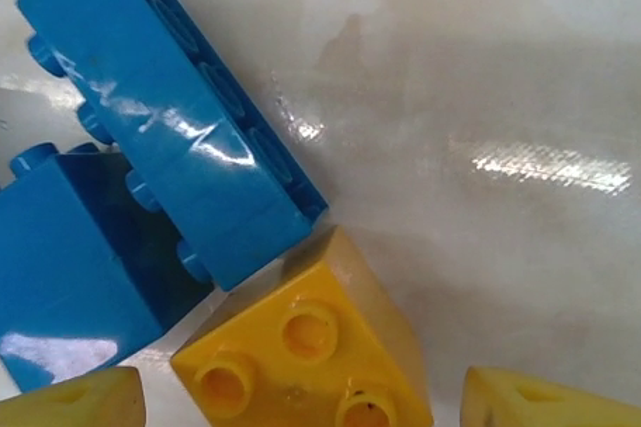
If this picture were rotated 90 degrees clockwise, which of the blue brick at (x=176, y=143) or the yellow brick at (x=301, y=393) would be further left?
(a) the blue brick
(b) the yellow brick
b
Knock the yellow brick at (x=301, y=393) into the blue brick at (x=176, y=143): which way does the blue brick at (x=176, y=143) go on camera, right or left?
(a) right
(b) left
b
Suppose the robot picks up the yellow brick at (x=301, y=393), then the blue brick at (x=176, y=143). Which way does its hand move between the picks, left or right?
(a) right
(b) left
b
